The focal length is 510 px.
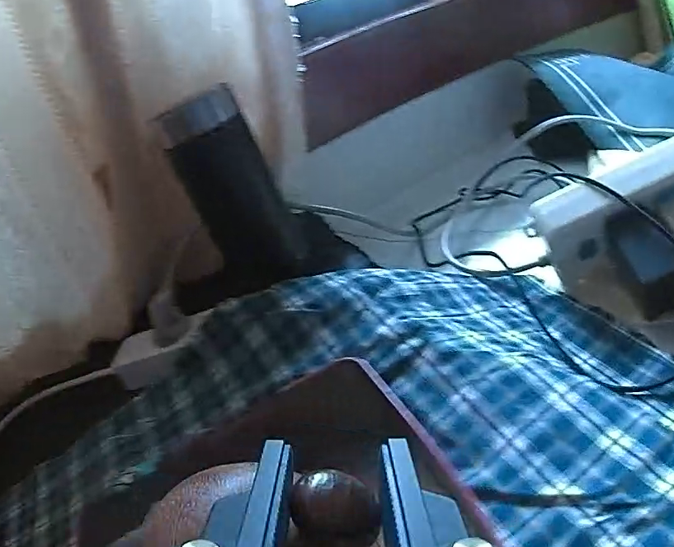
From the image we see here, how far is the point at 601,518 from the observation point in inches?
6.88

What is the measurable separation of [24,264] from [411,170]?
0.485 metres

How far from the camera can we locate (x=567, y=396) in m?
0.233

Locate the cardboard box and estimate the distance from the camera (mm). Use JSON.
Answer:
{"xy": [310, 402], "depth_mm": 250}

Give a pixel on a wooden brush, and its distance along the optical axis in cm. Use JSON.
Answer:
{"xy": [333, 509], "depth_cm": 10.0}

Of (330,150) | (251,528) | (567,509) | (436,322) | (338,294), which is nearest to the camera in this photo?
(251,528)

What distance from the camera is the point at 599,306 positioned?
32.8 cm

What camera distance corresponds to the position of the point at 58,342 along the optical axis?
1.423 ft

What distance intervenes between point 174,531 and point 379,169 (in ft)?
1.899

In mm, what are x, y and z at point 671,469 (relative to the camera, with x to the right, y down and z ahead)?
(150, 83, 177)

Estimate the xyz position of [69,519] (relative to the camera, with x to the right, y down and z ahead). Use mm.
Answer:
(-195, 174, 299)

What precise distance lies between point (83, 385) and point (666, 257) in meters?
0.501

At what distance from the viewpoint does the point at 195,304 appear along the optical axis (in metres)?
0.428

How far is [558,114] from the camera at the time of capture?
1.767ft

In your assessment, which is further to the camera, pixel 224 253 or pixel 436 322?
pixel 224 253

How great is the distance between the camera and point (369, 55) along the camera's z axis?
1.978ft

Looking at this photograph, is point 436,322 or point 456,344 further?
point 436,322

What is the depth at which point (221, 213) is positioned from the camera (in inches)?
15.14

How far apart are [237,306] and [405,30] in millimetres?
453
